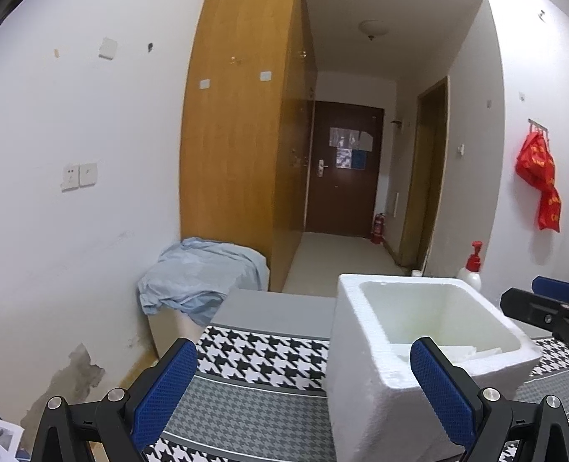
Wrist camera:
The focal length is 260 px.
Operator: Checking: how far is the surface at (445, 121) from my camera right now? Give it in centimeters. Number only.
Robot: 177.9
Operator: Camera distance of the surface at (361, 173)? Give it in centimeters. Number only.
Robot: 371.0
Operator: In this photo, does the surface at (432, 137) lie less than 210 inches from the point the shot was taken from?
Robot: Yes
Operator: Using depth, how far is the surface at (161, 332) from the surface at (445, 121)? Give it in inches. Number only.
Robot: 101.0
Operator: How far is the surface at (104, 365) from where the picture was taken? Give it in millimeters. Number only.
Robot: 819
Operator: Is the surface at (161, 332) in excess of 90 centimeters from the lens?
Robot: Yes
